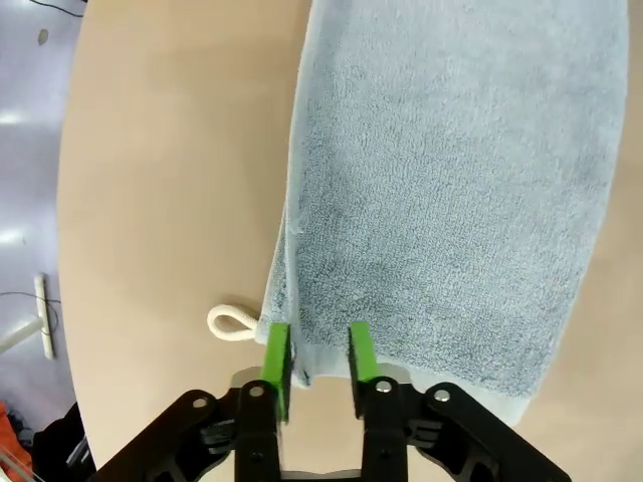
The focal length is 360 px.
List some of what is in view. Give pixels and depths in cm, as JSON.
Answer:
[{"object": "towel", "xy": [452, 201], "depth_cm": 16.9}]

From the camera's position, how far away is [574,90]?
14.1 cm

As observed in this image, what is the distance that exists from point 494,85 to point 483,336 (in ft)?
0.417

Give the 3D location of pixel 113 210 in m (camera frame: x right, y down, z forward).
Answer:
(-0.131, -0.023, 0.204)

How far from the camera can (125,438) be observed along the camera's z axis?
270 millimetres

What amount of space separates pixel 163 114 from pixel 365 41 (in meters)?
0.115

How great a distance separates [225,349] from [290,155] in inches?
4.93

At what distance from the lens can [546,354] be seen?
0.179 meters

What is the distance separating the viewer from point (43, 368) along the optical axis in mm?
1609

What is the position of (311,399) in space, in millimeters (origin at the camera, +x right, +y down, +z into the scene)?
(-5, 95, 215)

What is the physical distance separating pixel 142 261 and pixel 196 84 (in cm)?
11.2

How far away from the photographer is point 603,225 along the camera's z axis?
0.156m

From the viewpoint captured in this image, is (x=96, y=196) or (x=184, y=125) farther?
(x=96, y=196)

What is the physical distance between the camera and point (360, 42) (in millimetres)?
155

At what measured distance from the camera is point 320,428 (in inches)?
8.72

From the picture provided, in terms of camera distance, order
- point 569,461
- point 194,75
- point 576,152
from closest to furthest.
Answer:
1. point 576,152
2. point 194,75
3. point 569,461

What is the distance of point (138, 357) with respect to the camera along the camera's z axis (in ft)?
0.767

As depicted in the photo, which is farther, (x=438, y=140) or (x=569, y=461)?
(x=569, y=461)
